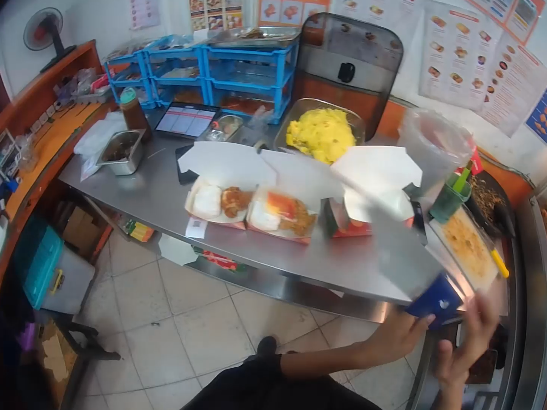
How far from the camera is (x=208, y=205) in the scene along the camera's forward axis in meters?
0.65

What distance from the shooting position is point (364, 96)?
0.83 meters

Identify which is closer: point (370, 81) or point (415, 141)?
point (415, 141)

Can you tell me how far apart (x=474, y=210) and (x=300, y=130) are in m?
0.76

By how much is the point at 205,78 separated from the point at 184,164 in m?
0.39

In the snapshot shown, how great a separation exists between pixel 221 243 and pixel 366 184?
1.407 feet

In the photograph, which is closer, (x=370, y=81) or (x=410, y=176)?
(x=410, y=176)

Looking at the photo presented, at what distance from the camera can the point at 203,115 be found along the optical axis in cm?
85.2

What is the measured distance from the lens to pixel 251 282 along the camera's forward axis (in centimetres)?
125.8

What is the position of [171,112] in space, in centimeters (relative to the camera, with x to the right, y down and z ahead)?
(-43.3, -39.1, 85.9)

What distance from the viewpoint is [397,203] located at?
1.961 ft

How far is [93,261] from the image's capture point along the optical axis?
1.36 m

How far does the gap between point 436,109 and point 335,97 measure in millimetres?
444

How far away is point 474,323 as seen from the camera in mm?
139

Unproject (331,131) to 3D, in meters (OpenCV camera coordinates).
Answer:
(0.188, -0.247, 0.732)

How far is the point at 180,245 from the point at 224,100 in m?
0.88

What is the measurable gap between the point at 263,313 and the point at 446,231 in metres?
1.08

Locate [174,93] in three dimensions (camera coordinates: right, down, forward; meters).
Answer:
(-0.513, -0.574, 1.015)

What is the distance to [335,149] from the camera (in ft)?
2.34

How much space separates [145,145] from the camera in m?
0.83
